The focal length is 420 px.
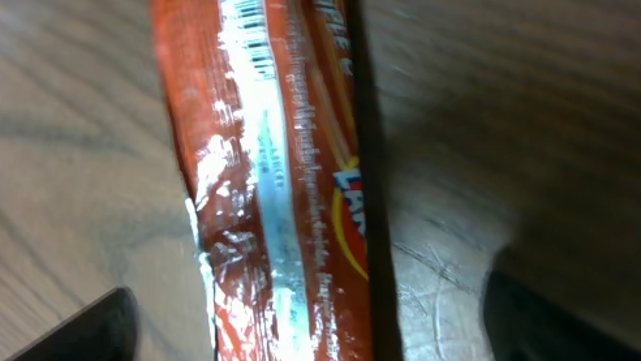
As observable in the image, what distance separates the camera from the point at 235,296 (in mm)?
98

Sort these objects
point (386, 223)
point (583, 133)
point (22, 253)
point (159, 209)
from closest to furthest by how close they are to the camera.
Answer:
point (583, 133)
point (386, 223)
point (159, 209)
point (22, 253)

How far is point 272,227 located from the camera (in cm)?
9.2

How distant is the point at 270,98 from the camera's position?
3.40 inches

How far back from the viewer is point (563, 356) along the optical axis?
7.1cm

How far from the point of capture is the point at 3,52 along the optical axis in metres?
0.148

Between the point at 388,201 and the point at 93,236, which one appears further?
the point at 93,236

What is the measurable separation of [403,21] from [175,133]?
5.8cm

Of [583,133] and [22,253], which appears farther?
[22,253]

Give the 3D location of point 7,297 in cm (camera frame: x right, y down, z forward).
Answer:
(-14.2, 5.3, 18.6)

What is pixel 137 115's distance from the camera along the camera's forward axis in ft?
0.422

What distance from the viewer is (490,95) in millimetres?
89

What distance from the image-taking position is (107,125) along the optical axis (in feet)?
0.443

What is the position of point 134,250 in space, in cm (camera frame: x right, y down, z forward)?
(-6.4, 2.4, 14.3)

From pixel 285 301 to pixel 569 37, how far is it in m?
0.079

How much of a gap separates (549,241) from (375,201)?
0.038m

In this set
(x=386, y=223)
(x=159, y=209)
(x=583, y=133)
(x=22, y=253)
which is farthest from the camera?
(x=22, y=253)

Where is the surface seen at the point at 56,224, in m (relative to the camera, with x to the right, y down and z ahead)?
(-0.102, 0.017, 0.158)

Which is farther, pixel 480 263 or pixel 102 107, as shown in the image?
pixel 102 107

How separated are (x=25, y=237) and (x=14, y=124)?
48 mm

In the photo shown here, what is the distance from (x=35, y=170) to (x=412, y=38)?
0.147 m

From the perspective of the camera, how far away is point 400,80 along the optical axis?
9.5 cm

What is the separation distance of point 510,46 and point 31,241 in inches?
7.26
